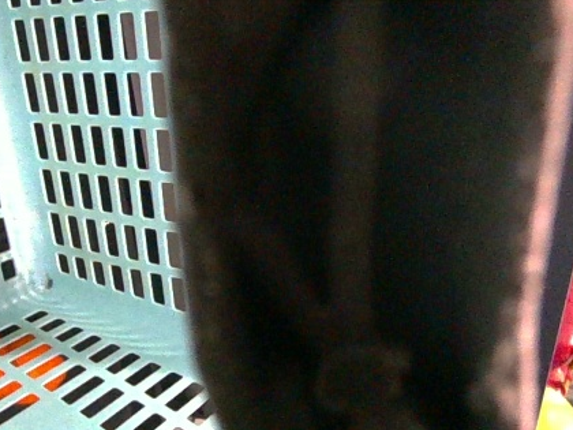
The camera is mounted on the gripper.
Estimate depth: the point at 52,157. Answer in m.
0.313 m
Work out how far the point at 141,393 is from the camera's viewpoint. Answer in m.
0.270 m
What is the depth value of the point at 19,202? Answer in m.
0.331 m
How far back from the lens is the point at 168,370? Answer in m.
0.285 m
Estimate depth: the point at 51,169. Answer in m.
0.319 m
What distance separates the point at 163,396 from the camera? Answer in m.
0.269 m
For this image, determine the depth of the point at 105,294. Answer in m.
0.328 m
